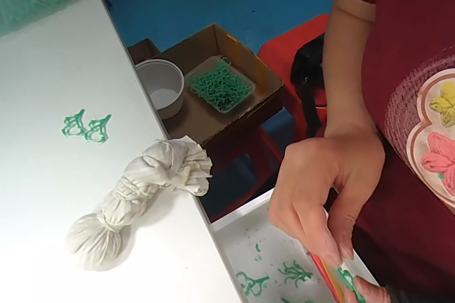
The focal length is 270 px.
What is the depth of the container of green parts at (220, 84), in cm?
66.1
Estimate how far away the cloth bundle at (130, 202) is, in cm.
26.1
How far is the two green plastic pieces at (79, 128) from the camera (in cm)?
34.0
